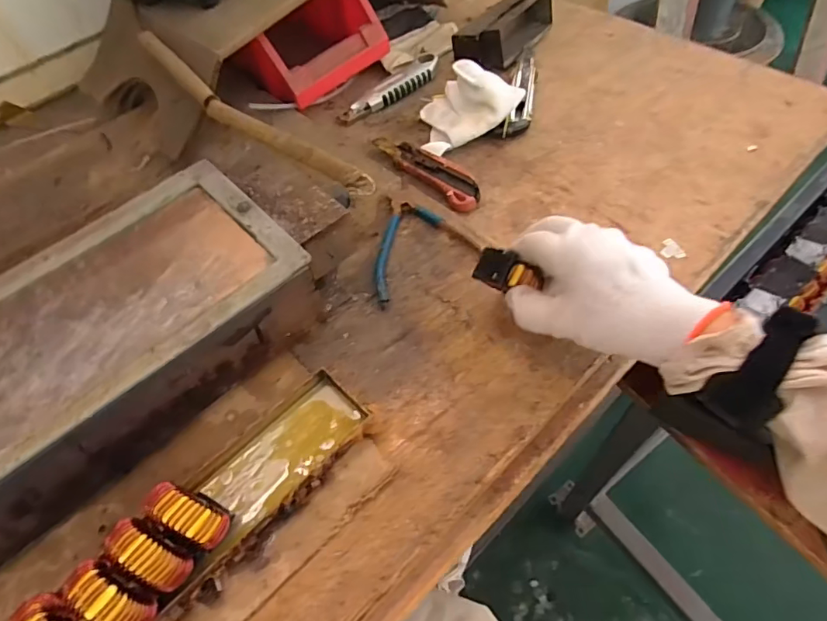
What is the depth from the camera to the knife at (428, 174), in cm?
54.8
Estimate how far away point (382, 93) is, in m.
0.631
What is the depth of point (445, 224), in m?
0.456
